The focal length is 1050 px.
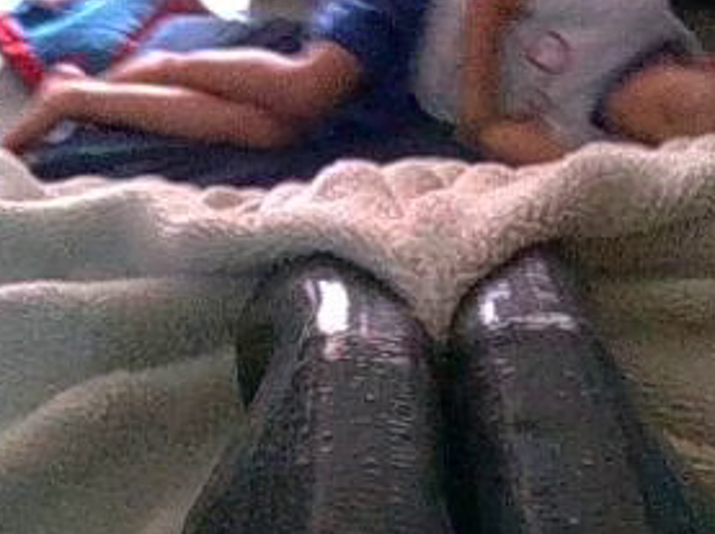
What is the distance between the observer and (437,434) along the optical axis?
0.07m

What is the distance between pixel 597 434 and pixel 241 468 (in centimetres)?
2.3

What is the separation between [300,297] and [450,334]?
1.3 cm

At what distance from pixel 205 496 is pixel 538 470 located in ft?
0.07

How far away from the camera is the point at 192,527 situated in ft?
0.22

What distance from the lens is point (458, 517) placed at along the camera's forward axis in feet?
0.22

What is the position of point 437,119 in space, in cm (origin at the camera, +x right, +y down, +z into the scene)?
(8.6, -15.7, 111.3)

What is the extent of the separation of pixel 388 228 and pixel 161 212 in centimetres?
3.2

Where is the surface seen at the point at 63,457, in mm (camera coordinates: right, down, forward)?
(-28, 18, 100)

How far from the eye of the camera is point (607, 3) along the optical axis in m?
1.03

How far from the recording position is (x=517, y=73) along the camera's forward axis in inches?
41.88

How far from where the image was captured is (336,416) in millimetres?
67

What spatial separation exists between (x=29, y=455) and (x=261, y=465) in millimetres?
42

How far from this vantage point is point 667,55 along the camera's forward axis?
104.1cm

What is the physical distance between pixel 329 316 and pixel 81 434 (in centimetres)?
3.5

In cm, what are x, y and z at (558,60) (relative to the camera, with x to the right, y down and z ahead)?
(20.3, -20.8, 104.7)

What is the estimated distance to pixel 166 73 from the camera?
1108 millimetres

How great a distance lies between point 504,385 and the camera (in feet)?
0.23
